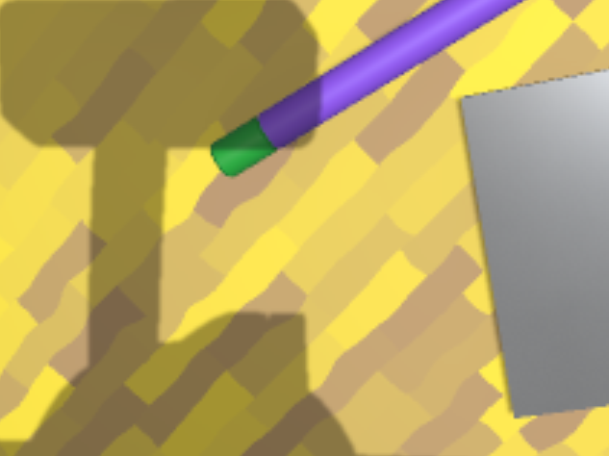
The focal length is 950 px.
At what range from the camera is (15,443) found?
272 millimetres

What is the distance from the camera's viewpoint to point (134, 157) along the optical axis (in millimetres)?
249

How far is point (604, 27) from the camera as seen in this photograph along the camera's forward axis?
0.730 feet

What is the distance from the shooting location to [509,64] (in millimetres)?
228

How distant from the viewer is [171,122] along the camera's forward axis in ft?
0.806

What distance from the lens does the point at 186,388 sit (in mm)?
260
